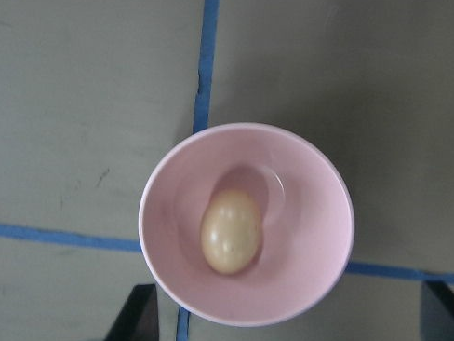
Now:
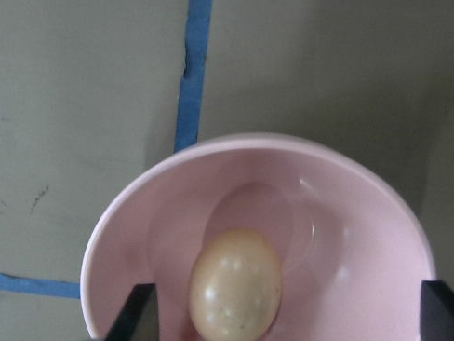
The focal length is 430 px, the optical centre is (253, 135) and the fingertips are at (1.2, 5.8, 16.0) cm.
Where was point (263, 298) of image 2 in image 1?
[248, 238]
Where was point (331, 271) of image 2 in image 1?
[296, 222]
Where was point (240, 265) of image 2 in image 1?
[232, 214]
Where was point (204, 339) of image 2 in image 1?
[211, 267]
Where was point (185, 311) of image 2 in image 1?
[198, 253]
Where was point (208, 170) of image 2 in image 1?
[213, 151]
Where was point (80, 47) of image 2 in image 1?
[132, 76]
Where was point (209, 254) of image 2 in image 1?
[213, 209]
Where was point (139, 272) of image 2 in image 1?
[169, 223]
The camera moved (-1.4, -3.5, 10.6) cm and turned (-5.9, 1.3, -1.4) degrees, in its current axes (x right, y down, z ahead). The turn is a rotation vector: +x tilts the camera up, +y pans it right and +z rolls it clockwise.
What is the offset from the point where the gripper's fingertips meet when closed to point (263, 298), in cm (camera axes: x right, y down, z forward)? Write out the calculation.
Same point in image 1: (248, 238)
Lens distortion: small
With the camera's turn undone = (248, 238) rotated by (5.9, -1.3, 1.4) degrees = (236, 192)
Parallax in y = 192 - 298 = -106 px
Pixels from centre = 192 - 135 = 57 px
Depth = (focal length · move down - pixels from centre · move ahead) / parallax = (430 · (-3.5) - 57 · 10.6) / (-106) = (-1505 - 604.2) / (-106) = -2109.2 / (-106) = 19.9 cm
Right of the camera = (x - centre x) · depth / focal length = (263 - 253) · 19.9 / 430 = 0.5 cm
Down from the camera = (y - centre y) · depth / focal length = (298 - 135) · 19.9 / 430 = 7.5 cm
Offset = (right, down, depth) - fingertips = (0.5, 7.5, 19.9) - (1.2, 5.8, 16.0) = (-0.7, 1.7, 3.9) cm
Between the fingers? no
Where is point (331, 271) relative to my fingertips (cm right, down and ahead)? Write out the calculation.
Same point in image 1: (296, 222)
Lens distortion: small
With the camera's turn undone = (296, 222) rotated by (5.9, -1.3, 1.4) degrees = (284, 177)
Parallax in y = 177 - 271 = -94 px
Pixels from centre = 177 - 135 = 42 px
Depth = (focal length · move down - pixels from centre · move ahead) / parallax = (430 · (-3.5) - 42 · 10.6) / (-94) = (-1505 - 445.2) / (-94) = -1950.2 / (-94) = 20.7 cm
Right of the camera = (x - centre x) · depth / focal length = (331 - 253) · 20.7 / 430 = 3.8 cm
Down from the camera = (y - centre y) · depth / focal length = (271 - 135) · 20.7 / 430 = 6.5 cm
Offset = (right, down, depth) - fingertips = (3.8, 6.5, 20.7) - (1.2, 5.8, 16.0) = (2.6, 0.7, 4.7) cm
Between the fingers? no
